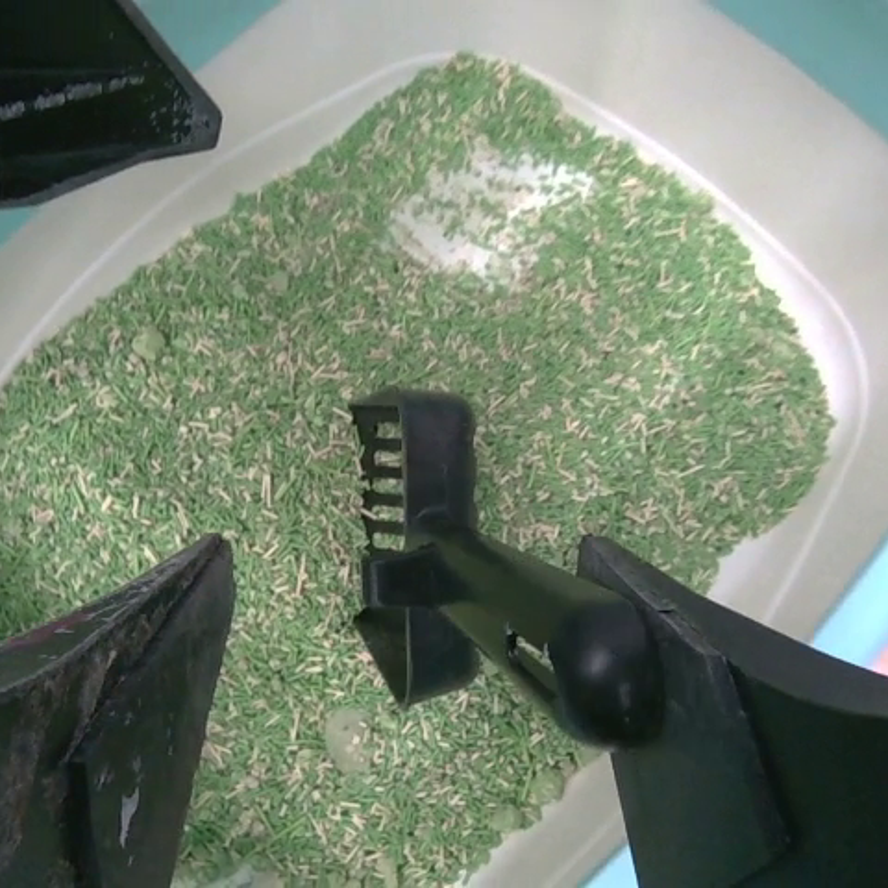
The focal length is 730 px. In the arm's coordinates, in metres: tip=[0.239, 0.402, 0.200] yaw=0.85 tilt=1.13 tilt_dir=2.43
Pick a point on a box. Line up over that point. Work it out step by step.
Box: pixel (874, 278)
Going straight down, the gripper lands at: (415, 564)
Offset right in the image ≈ 0.191 m
Offset up in the image ≈ 0.131 m
Image right, in the arm's axes = (cos(yaw), sin(yaw)) = (cos(0.85), sin(0.85)) = (0.660, 0.751)
Image up, in the arm's axes = (-sin(yaw), cos(yaw)) = (-0.751, 0.660)
Move = offset right * image right + offset up * image up = 0.191 * (0.660, 0.751) + 0.131 * (-0.751, 0.660) = (0.028, 0.230) m
Target = tip + move = (0.239, 0.402) + (0.028, 0.230) = (0.267, 0.632) m
Distance to move = sqrt(0.028^2 + 0.230^2) = 0.232 m
Lined up before the move (within 0.02 m)? 0.232 >= 0.02, so no
